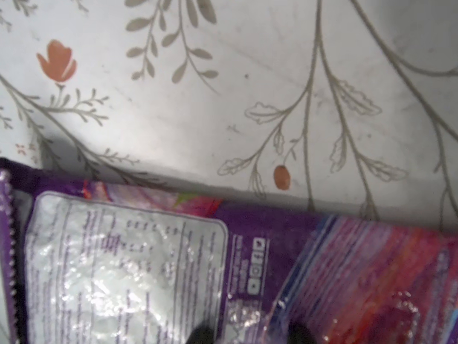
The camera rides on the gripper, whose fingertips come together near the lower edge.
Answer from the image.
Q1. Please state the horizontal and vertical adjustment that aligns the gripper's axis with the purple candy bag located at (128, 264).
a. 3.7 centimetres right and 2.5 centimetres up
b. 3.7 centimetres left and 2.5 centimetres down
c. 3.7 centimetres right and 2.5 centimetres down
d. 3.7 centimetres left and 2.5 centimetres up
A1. d.

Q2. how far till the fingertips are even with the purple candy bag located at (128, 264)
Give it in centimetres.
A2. 0.7 centimetres.

